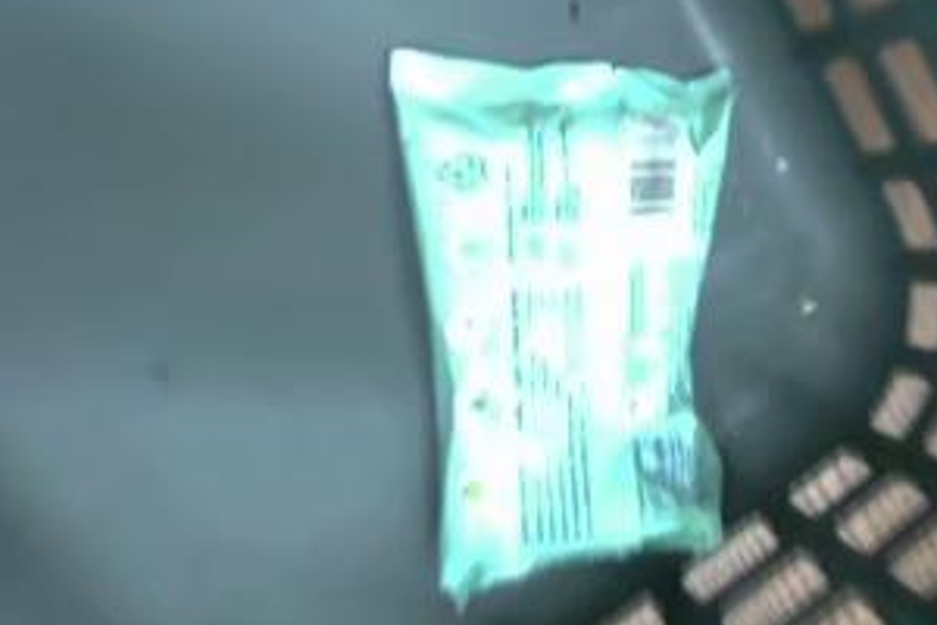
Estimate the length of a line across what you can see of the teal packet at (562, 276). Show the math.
Physical size ≈ 12.4 cm
Edges: (562, 64), (562, 560)
Size in pixels = 560 - 64 = 496 px
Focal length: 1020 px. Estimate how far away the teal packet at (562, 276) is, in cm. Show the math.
Distance = focal length * physical size / size in pixels = 1020 * 12.4 / 496 = 25.5 cm
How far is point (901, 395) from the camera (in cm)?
27.5
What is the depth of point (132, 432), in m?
0.24
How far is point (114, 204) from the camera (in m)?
0.24
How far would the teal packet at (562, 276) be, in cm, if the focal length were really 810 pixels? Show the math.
Distance = focal length * physical size / size in pixels = 810 * 12.4 / 496 = 20.2 cm
